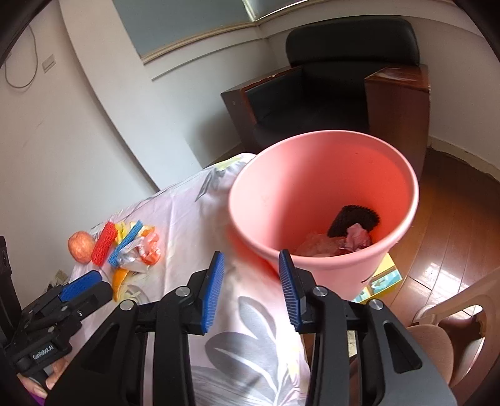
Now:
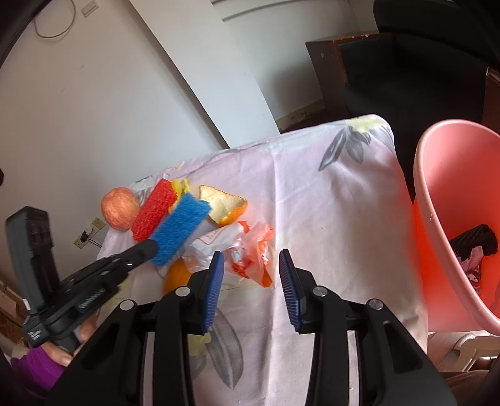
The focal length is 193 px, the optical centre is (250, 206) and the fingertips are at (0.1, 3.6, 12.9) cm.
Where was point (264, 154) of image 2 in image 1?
[167, 197]
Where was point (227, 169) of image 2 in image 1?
[147, 211]
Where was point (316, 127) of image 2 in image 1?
[195, 174]
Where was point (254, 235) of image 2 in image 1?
[148, 238]
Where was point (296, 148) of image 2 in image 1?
[184, 190]
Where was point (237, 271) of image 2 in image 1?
[144, 261]
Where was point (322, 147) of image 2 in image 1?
[198, 186]
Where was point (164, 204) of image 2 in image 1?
[109, 238]
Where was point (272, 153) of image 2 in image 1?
[171, 196]
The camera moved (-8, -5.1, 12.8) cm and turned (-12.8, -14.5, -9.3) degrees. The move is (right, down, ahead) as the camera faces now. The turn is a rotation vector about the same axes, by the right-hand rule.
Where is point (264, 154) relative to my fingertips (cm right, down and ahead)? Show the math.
Match in image 1: (167, 197)
Lens distortion: too large to triangulate
Estimated depth ≈ 24.4 cm
Right of the camera = (x - centre x) * depth / focal length = (264 - 250) * 24.4 / 193 = 1.8 cm
Down from the camera = (y - centre y) * depth / focal length = (154 - 206) * 24.4 / 193 = -6.6 cm
From the fingertips = (right, down, depth) - fingertips = (1.8, -6.6, 24.4) - (0.1, 3.6, 12.9) = (1.7, -10.2, 11.5) cm
Is that point where the fingertips would close? no
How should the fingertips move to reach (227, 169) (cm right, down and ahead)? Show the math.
Match in image 1: (147, 211)
Lens distortion: too large to triangulate
Estimated depth ≈ 26.6 cm
Right of the camera = (x - centre x) * depth / focal length = (227 - 250) * 26.6 / 193 = -3.2 cm
Down from the camera = (y - centre y) * depth / focal length = (169 - 206) * 26.6 / 193 = -5.1 cm
From the fingertips = (right, down, depth) - fingertips = (-3.2, -5.1, 26.6) - (0.1, 3.6, 12.9) = (-3.3, -8.7, 13.7) cm
Is that point where the fingertips would close? no
